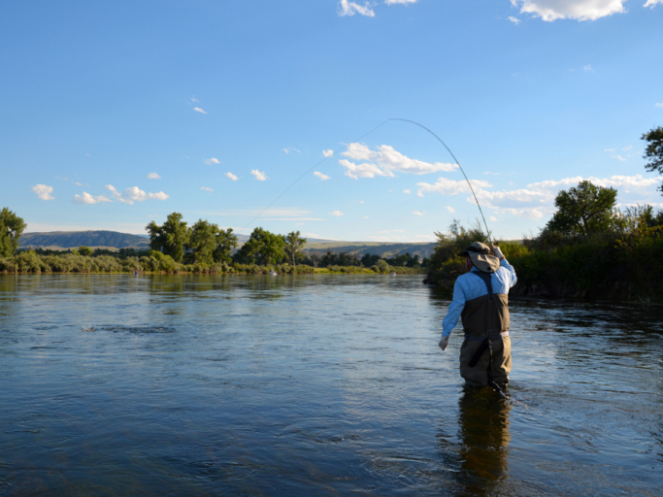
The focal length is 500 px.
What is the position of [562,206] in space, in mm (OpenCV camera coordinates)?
(25999, -4746, 57319)

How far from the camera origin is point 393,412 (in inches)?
257

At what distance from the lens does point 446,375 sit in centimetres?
881

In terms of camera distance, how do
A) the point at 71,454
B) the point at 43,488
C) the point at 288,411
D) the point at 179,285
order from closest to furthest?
the point at 43,488 → the point at 71,454 → the point at 288,411 → the point at 179,285

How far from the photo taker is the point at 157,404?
264 inches

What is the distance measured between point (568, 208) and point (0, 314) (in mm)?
55492

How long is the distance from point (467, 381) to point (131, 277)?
60.3 metres

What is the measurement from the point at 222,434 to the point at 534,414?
389cm

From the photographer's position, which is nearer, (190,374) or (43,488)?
(43,488)

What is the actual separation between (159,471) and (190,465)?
28 centimetres

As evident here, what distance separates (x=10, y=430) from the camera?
216 inches

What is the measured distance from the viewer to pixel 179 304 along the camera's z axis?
75.3ft

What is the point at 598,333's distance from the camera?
14415 millimetres

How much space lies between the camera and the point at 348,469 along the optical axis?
460 centimetres

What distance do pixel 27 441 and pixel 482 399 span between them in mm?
5528

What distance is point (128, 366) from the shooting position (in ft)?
30.0

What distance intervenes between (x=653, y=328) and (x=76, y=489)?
16.0 m

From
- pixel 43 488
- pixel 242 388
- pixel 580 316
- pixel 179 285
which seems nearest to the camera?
pixel 43 488

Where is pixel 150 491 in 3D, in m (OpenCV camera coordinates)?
(-1.48, 1.99, 4.06)

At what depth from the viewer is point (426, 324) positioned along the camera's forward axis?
16.8 metres

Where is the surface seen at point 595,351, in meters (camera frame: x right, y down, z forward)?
(5.91, 2.32, 11.42)

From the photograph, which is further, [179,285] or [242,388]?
[179,285]
